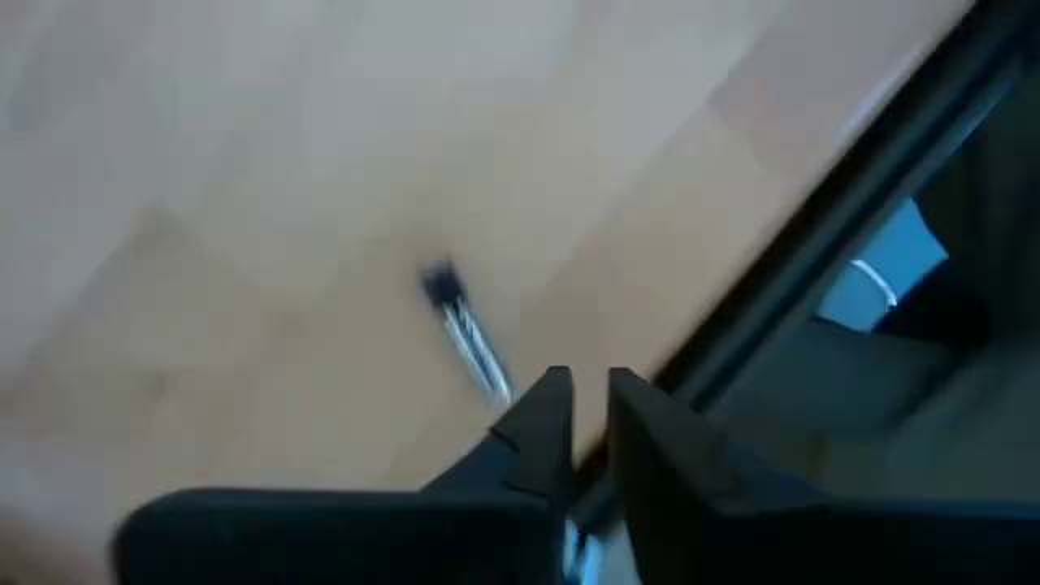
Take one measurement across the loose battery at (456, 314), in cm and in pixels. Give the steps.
Real span ~ 4.8 cm
Edge pixels: (433, 266), (500, 401)
Span in the image = sqrt((500 - 433)**2 + (401 - 266)**2) = 151 px
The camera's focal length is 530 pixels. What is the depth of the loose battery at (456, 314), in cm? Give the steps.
Depth = focal length * real span / span in the image = 530 * 4.8 / 151 = 16.8 cm
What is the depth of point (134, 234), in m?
0.139
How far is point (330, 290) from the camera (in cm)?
15.2
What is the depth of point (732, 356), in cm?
17.9
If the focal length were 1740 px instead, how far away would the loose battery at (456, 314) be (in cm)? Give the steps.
Depth = focal length * real span / span in the image = 1740 * 4.8 / 151 = 55.3 cm
